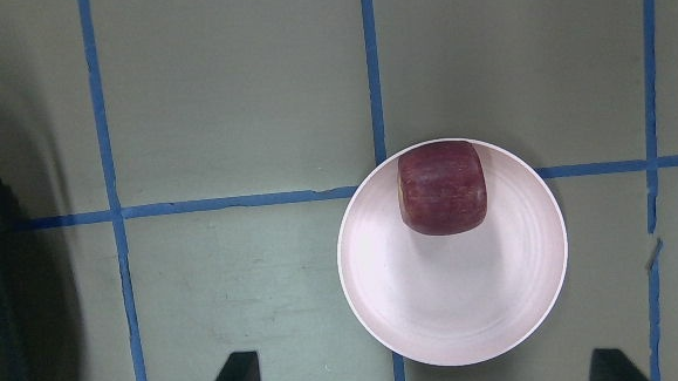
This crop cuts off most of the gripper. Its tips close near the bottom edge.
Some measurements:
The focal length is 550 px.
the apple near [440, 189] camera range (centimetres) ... 40.8
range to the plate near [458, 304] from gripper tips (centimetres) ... 34.7
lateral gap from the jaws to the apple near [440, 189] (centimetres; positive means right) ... 2.5
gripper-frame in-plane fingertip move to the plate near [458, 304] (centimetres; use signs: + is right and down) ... [4.9, 9.7]
